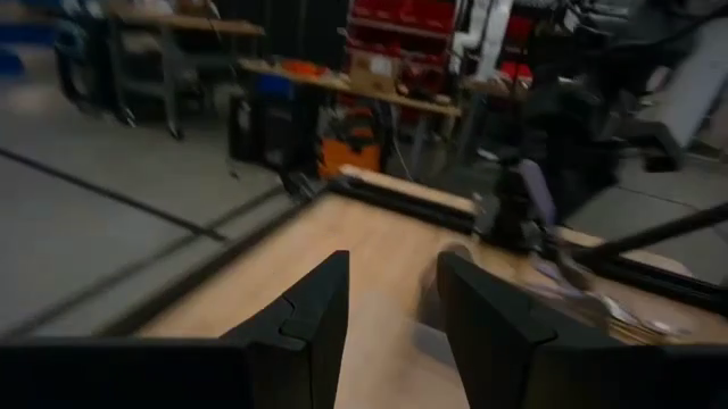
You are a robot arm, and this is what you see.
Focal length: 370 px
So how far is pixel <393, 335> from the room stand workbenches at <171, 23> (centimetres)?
349
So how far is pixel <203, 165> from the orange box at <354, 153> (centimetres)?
122
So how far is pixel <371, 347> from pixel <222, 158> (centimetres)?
299
